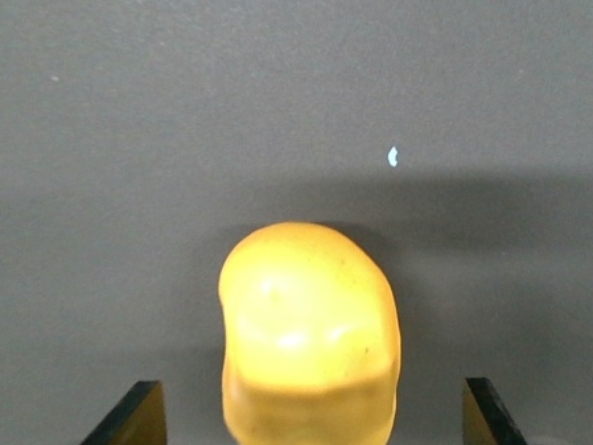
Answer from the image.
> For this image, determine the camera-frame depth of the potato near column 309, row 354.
6.0 inches
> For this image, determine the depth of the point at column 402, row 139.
7.3 inches
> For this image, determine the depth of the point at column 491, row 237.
7.4 inches
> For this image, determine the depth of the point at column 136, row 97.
7.6 inches
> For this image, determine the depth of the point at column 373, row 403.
6.3 inches
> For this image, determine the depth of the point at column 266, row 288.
6.2 inches
